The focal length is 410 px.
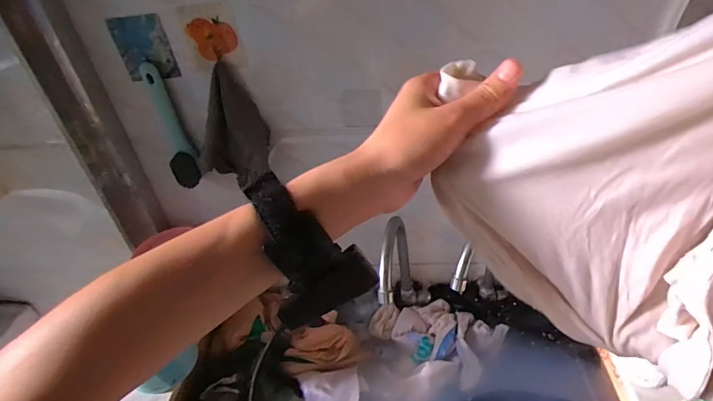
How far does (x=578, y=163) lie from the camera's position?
0.738 ft

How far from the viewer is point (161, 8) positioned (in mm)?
549

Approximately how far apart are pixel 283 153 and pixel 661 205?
498 millimetres

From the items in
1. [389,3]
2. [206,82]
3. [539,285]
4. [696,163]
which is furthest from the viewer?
[206,82]

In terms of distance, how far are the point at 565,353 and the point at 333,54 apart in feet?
2.134

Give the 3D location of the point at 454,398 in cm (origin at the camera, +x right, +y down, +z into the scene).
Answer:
(16.0, 32.3, 66.3)

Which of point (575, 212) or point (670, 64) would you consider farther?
point (575, 212)

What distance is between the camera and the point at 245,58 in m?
0.568

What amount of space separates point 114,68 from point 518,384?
824 mm

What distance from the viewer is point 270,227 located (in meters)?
0.228

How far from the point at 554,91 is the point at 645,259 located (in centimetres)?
11.7

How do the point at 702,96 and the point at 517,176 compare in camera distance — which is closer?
the point at 702,96

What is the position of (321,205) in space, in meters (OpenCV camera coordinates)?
(-0.020, 0.003, 0.239)

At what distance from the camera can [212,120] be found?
1.960ft

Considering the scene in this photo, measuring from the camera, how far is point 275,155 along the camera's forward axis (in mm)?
629

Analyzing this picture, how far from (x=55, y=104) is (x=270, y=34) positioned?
0.330 m

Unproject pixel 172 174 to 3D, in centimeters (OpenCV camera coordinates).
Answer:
(-28.8, -4.1, 64.9)

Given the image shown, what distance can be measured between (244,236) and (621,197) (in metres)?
0.216

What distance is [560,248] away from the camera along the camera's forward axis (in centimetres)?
26.2

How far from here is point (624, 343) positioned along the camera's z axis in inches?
10.42

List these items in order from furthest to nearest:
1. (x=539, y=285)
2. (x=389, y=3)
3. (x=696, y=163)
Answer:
1. (x=389, y=3)
2. (x=539, y=285)
3. (x=696, y=163)

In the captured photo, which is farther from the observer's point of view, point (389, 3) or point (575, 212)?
point (389, 3)

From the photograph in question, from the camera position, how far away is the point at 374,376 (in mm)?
698
